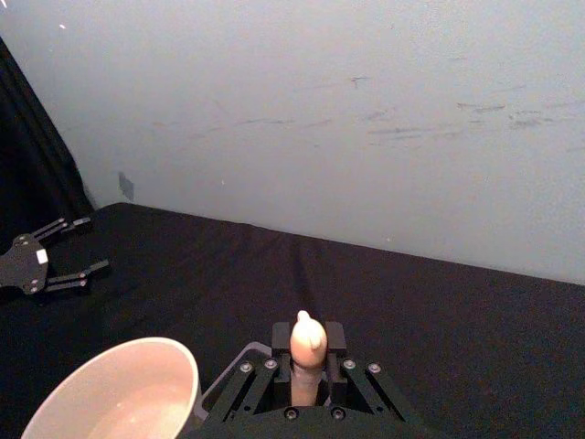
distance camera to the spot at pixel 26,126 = 835 millimeters.
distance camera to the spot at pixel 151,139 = 666 millimeters.
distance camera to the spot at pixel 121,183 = 829 millimeters.
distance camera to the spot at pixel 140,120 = 656 millimeters.
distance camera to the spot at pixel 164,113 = 606 millimeters.
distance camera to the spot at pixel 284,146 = 493 millimeters.
